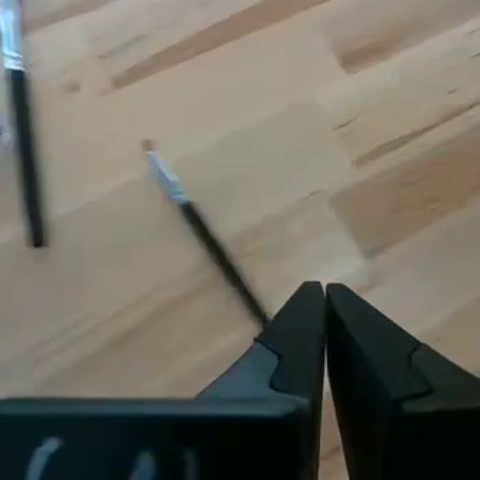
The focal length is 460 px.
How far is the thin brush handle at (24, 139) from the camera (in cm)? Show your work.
True size ≈ 8.3 cm
Edge pixels: (16, 71), (37, 246)
Apparent size = sqrt((37 - 16)^2 + (246 - 71)^2) = 176 px
Distance = focal length * true size / apparent size = 460 * 8.3 / 176 = 21.7 cm
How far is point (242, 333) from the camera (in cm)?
21.8
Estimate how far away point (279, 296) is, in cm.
22.3
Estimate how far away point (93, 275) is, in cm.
21.0
